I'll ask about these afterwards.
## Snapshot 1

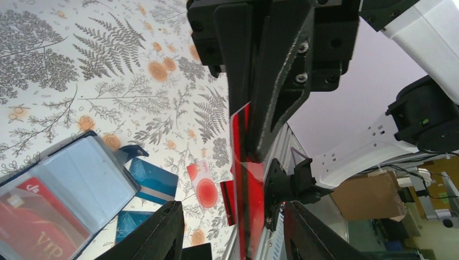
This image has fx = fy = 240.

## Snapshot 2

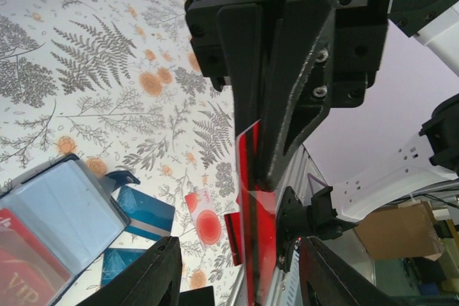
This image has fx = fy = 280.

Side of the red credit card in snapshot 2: left.
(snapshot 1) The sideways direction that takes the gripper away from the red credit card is right.
